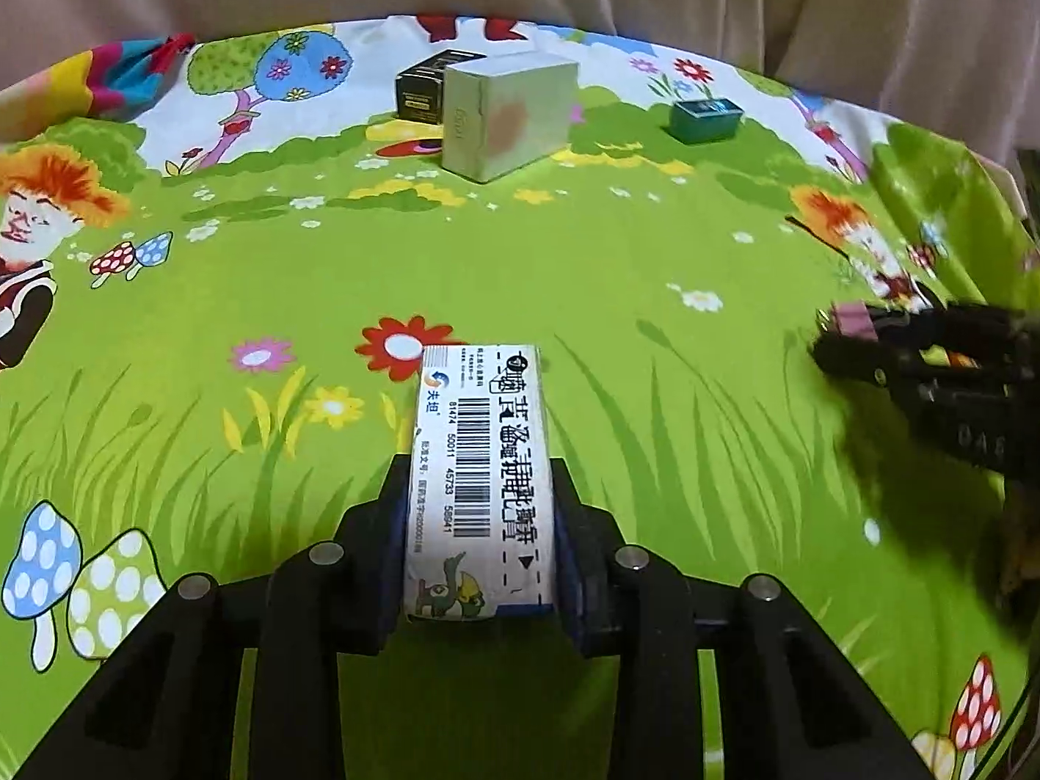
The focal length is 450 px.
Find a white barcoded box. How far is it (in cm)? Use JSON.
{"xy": [477, 476], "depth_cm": 10.4}
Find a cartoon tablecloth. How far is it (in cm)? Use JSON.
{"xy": [191, 403], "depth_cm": 14.1}
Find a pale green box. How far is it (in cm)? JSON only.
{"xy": [510, 113], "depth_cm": 21.8}
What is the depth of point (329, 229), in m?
0.211
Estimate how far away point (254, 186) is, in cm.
24.7
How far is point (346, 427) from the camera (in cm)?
13.9
